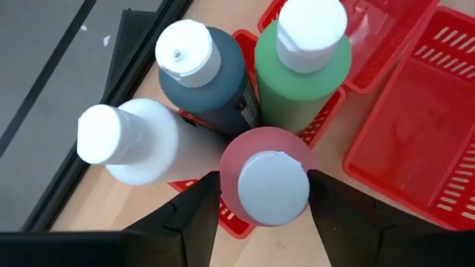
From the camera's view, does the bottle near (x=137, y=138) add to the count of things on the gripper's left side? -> yes
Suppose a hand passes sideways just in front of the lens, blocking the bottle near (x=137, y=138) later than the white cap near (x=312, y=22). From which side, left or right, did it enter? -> right
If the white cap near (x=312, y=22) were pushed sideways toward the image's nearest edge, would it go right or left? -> right
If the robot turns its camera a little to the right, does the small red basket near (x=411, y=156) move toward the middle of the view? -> yes
